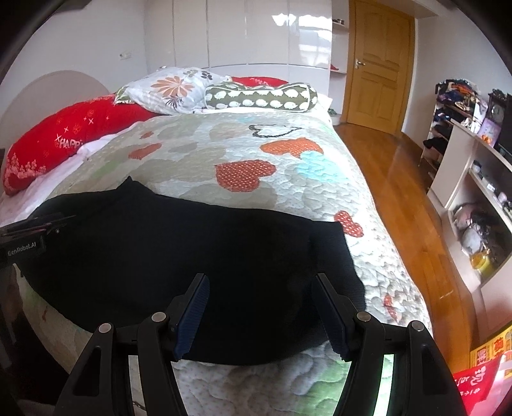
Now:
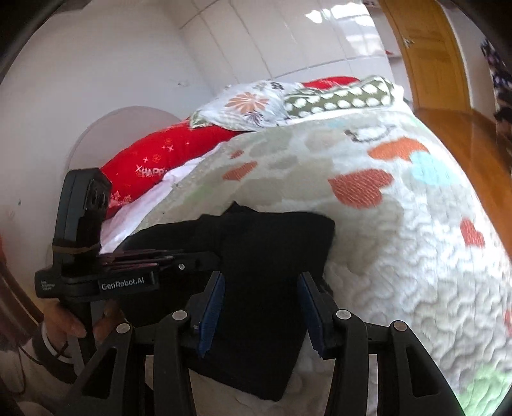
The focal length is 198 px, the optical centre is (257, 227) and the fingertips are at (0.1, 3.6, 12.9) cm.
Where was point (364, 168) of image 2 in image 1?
[250, 158]
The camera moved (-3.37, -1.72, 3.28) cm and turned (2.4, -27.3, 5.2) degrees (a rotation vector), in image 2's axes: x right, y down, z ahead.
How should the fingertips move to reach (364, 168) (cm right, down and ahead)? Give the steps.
Match in image 1: (250, 158)
Lens distortion: too large to triangulate
Depth by eye ≈ 25.9 cm
Right of the camera ≈ 16.1 cm
Down from the camera ≈ -8.8 cm
Offset = (right, down, depth) − fingertips = (16.1, -8.8, 25.9) − (0.1, 3.6, 12.9) = (16.0, -12.4, 13.0) cm
Would the fingertips close on that exact spot? no
